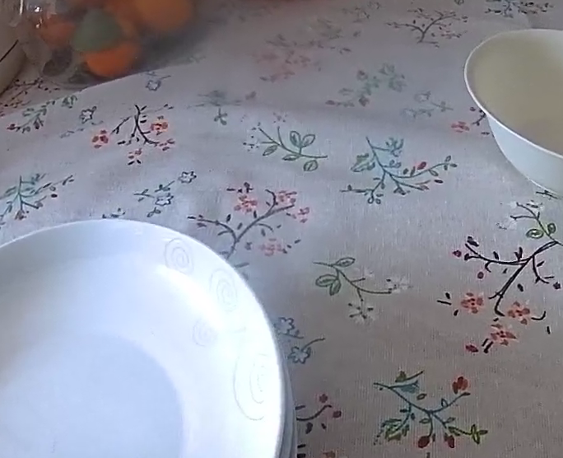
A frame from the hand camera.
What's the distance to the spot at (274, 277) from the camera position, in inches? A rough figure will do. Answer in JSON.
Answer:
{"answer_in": 11}
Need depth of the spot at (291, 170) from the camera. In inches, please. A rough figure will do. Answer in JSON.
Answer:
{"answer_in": 12}
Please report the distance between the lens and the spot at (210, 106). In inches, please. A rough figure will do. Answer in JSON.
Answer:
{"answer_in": 14}
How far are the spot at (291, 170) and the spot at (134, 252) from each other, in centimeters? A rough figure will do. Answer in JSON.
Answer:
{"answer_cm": 11}
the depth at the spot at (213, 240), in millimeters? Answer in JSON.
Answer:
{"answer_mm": 286}
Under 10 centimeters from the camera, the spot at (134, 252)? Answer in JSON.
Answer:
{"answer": false}
